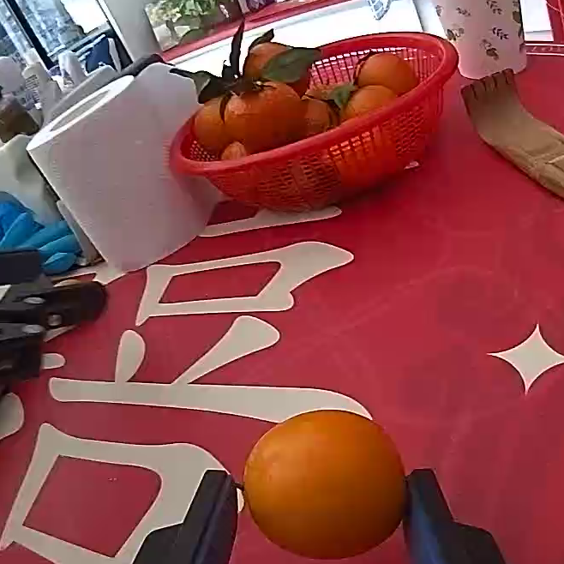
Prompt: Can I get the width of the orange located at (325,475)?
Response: 0.034 m, roughly.

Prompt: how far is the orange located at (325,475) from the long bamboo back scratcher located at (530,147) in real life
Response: It's about 0.208 m.

